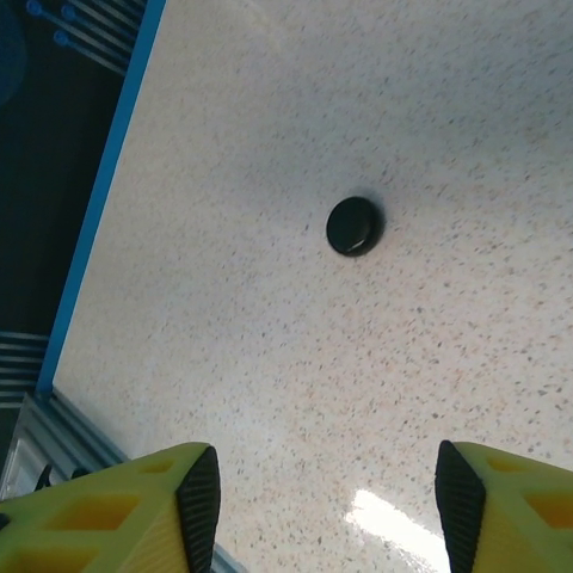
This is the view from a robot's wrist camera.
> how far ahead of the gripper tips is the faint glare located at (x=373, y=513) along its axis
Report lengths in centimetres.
16.0 centimetres
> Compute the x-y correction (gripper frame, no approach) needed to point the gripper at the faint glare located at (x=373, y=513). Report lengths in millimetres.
Right by 35 millimetres, down by 218 millimetres
